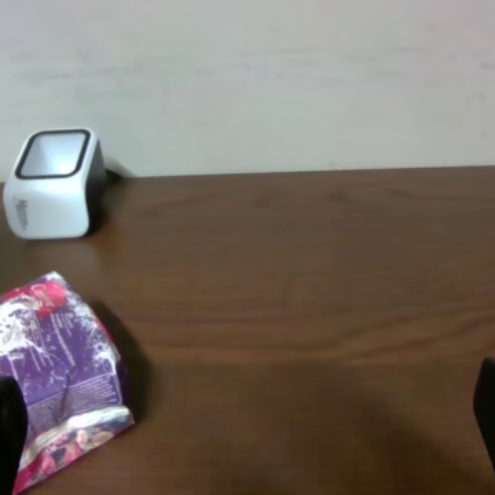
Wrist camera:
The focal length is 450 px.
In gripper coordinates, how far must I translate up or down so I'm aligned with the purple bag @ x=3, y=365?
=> Down: 8.6 centimeters.
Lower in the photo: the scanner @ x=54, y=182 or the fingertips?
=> The fingertips.
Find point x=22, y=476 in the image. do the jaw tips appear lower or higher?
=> Higher.
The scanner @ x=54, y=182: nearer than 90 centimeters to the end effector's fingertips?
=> Yes.
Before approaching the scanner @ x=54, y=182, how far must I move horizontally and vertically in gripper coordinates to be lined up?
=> Left: 18.8 centimeters / down: 5.6 centimeters.
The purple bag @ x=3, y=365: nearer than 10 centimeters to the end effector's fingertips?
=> No.
